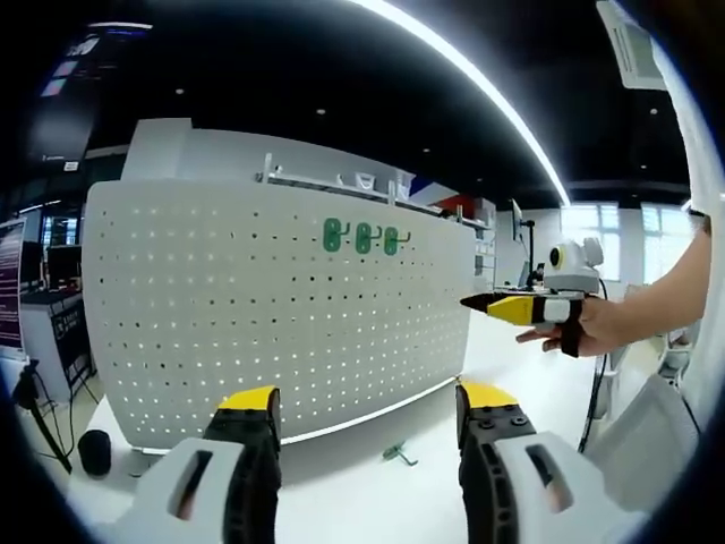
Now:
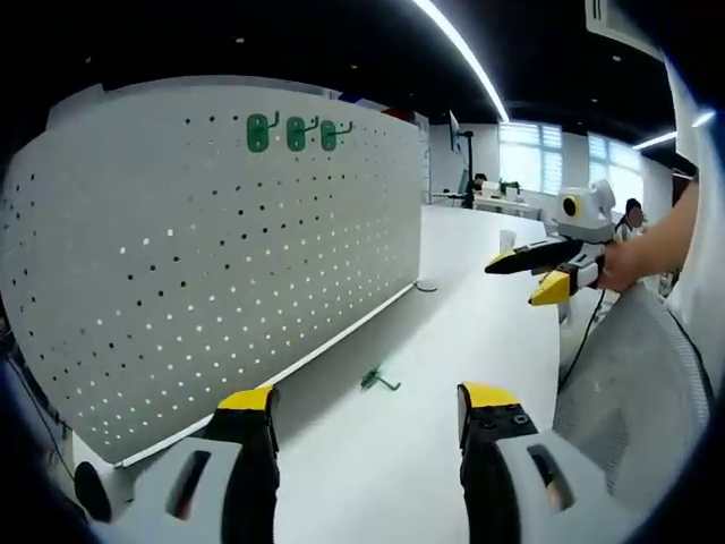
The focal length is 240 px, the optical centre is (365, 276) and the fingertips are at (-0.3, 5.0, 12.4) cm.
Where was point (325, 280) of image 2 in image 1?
[373, 364]
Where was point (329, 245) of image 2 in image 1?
[381, 335]
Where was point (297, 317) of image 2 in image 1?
[342, 389]
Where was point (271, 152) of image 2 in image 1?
[341, 253]
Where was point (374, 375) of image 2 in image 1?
[396, 450]
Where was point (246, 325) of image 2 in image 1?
[280, 374]
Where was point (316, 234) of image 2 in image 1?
[371, 324]
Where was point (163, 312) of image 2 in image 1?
[211, 339]
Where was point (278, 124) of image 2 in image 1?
[348, 232]
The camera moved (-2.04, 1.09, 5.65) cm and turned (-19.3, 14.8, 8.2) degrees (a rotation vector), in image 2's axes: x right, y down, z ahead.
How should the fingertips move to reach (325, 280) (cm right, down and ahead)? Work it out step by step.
Same point in image 1: (373, 364)
Lens distortion: small
Without the rotation = (373, 364) rotated by (19.3, -14.8, -8.2) degrees = (318, 283)
Disparity in x = 318 - 325 = -7 px, too small to triangulate
Depth by eye ≈ 33.6 cm
Right of the camera = (x - centre x) * depth / focal length = (325 - 365) * 33.6 / 240 = -5.6 cm
Down from the camera = (y - centre y) * depth / focal length = (280 - 276) * 33.6 / 240 = 0.6 cm
From the fingertips = (right, down, depth) - fingertips = (-5.6, 0.6, 33.6) - (-0.3, 5.0, 12.4) = (-5.3, -4.4, 21.2) cm
Between the fingers? no
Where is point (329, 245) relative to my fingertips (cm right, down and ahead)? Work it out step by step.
Same point in image 1: (381, 335)
Lens distortion: too large to triangulate
Depth by eye ≈ 32.5 cm
Right of the camera ≈ -5.0 cm
Down from the camera ≈ -4.3 cm
From the fingertips = (right, down, depth) - fingertips = (-5.0, -4.3, 32.5) - (-0.3, 5.0, 12.4) = (-4.7, -9.3, 20.1) cm
Between the fingers? no
